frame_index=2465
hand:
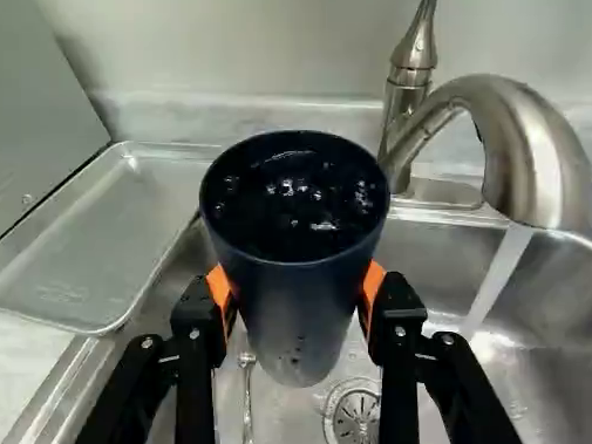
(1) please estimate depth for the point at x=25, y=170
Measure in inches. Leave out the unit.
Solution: 14.3
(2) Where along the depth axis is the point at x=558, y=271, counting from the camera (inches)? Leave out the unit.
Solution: 14.1
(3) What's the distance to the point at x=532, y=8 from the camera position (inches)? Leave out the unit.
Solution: 12.3
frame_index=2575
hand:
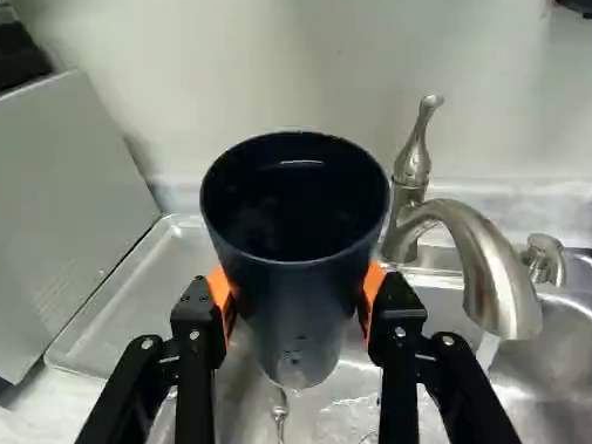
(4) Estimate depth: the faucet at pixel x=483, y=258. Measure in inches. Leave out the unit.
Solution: 8.7
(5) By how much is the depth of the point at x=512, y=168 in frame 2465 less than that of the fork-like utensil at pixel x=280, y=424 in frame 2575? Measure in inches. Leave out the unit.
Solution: 13.8
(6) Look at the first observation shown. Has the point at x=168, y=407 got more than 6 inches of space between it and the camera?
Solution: yes
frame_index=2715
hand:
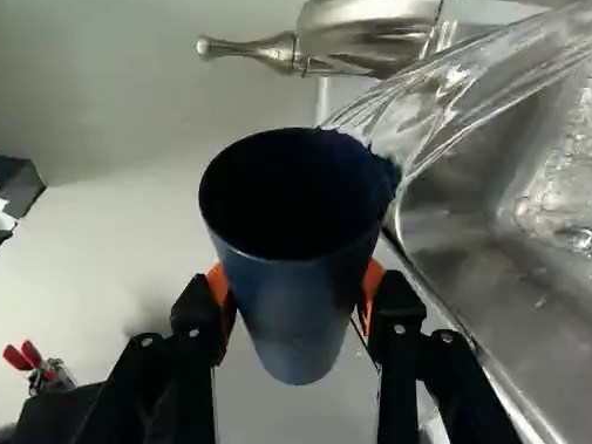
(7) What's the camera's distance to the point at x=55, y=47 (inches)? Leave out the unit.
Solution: 12.8
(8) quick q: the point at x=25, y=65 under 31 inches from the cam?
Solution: yes
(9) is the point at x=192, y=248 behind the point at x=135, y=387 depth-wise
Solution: yes
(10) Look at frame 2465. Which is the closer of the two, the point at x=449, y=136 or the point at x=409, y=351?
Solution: point at x=409, y=351
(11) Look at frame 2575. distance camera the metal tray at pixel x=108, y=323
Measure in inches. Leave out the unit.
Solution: 17.4
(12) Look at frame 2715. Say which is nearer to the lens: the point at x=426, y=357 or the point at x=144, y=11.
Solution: point at x=426, y=357
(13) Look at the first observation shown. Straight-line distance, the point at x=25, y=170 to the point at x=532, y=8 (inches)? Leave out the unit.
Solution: 26.4
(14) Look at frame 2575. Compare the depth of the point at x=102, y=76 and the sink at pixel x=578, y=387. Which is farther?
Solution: point at x=102, y=76
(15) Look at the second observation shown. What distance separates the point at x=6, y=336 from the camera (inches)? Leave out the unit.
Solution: 13.3
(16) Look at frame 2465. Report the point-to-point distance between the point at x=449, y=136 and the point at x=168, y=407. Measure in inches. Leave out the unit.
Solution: 20.7
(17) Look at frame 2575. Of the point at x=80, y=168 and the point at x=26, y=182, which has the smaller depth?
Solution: point at x=26, y=182
